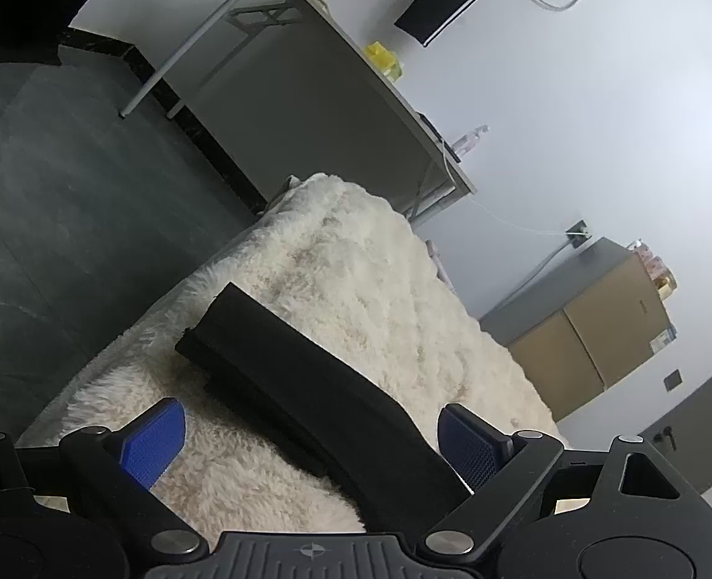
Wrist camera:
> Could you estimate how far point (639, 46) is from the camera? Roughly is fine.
5 ft
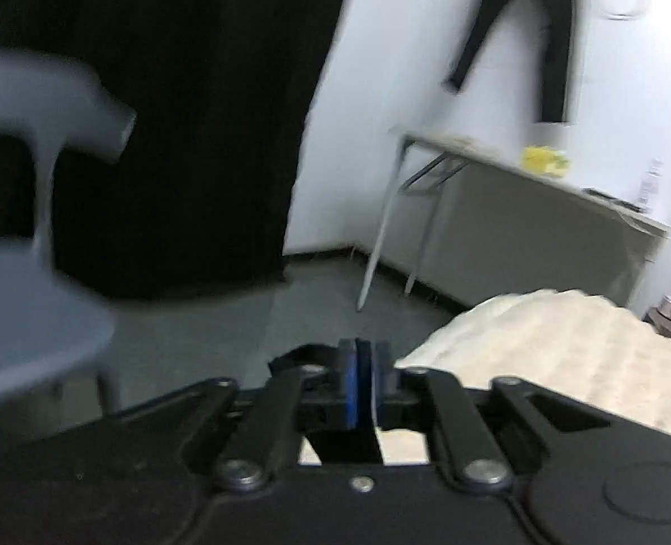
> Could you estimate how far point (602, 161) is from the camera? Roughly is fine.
4 ft
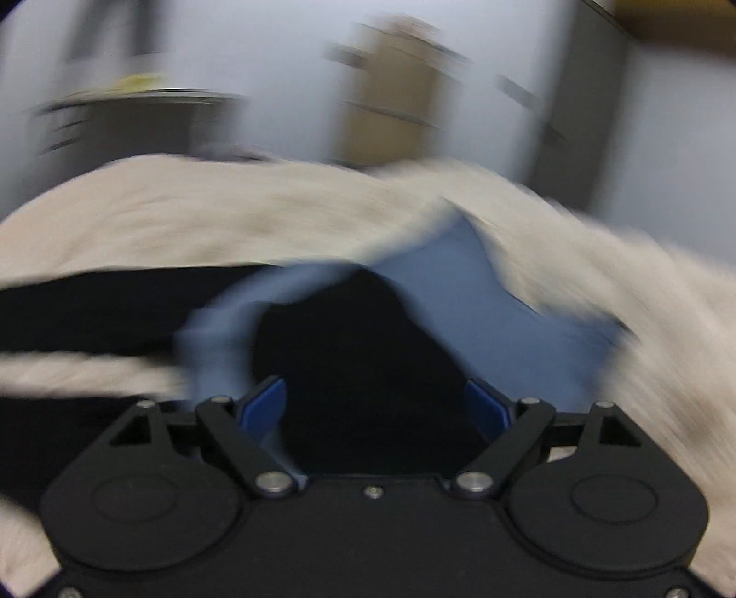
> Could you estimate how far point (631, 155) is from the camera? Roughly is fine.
5 ft
